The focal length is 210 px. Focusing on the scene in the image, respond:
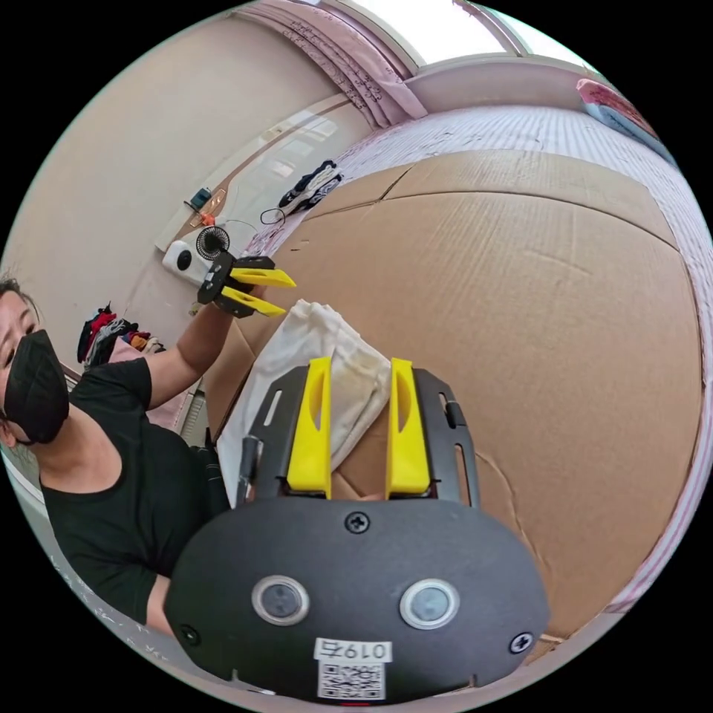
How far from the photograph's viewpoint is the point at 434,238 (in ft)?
1.13

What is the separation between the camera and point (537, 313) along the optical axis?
196mm

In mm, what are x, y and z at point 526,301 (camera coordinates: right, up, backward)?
(211, 80, -209)

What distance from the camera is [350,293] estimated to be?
417 millimetres

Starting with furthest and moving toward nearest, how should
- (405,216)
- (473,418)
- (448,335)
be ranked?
(405,216) > (448,335) > (473,418)

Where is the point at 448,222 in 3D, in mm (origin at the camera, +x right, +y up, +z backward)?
(176, 281, -339)

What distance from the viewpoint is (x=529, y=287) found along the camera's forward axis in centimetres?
21.1

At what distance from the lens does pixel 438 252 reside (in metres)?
0.32

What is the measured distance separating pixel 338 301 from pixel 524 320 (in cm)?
34.1

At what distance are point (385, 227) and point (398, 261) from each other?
160mm

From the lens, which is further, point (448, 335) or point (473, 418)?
point (448, 335)

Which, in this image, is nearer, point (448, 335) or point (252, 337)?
point (448, 335)

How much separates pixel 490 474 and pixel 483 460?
0.02 metres

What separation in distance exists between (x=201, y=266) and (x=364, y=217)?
1.53m

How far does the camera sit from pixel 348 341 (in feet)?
1.06

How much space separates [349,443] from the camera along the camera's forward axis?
272mm

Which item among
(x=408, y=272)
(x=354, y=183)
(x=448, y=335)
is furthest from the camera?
(x=354, y=183)

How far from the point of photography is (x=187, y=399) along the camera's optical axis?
48.23 inches

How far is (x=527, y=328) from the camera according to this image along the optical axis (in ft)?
0.65

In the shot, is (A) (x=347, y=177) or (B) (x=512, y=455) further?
(A) (x=347, y=177)

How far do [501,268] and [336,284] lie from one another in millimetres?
341

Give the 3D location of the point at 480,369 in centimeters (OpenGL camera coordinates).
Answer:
(13.9, -0.5, -21.9)

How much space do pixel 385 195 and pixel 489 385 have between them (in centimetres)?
65.3
